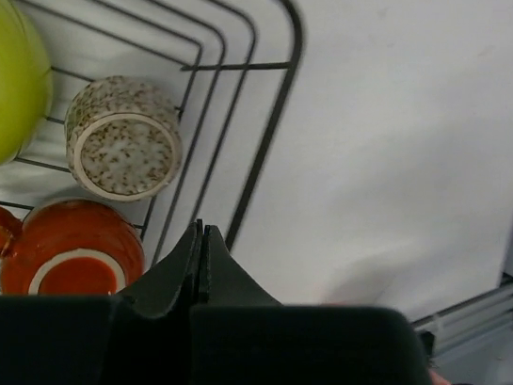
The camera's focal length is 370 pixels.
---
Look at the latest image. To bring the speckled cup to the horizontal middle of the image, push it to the right.
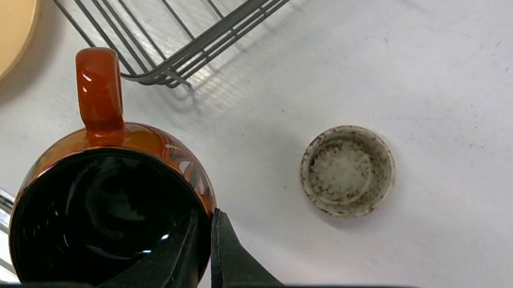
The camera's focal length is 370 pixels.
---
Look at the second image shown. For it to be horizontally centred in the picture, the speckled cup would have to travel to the left.
